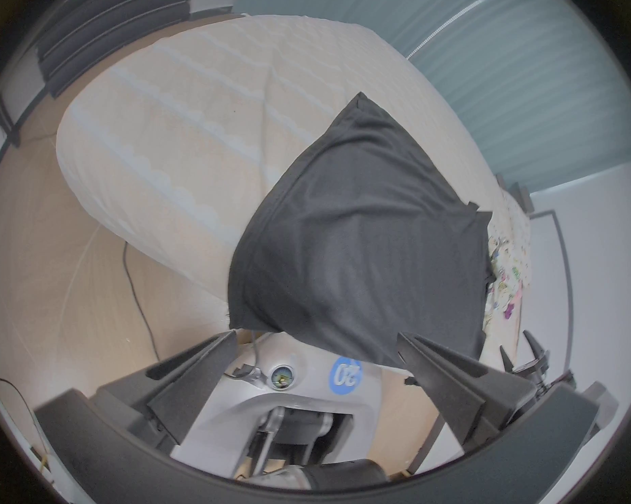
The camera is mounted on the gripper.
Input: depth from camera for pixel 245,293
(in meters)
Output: Depth: 0.143 m.
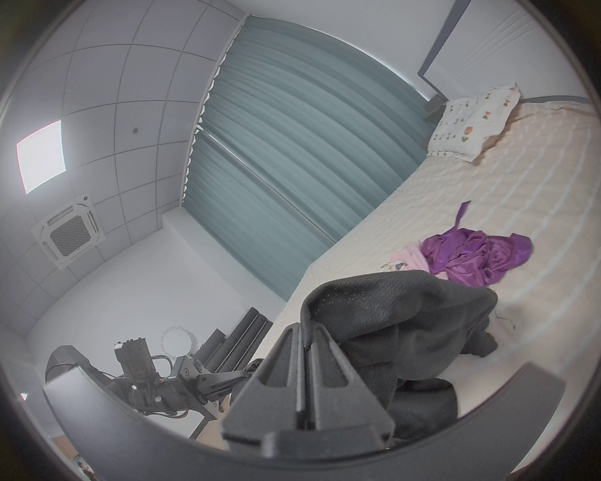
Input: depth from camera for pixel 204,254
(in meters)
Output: Depth: 2.577 m.
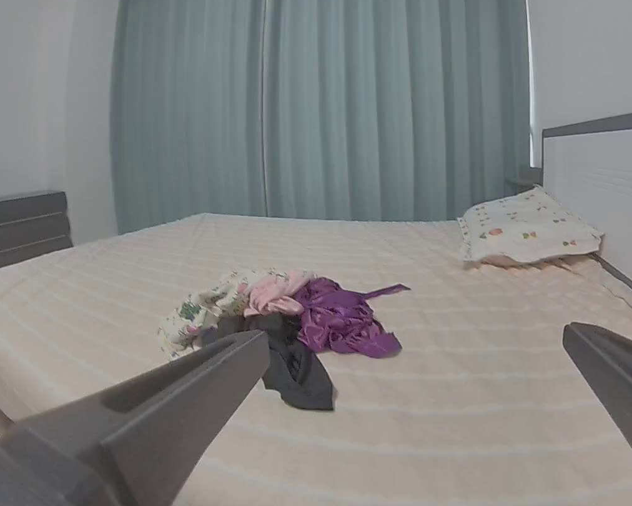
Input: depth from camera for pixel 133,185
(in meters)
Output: Depth: 2.719 m.
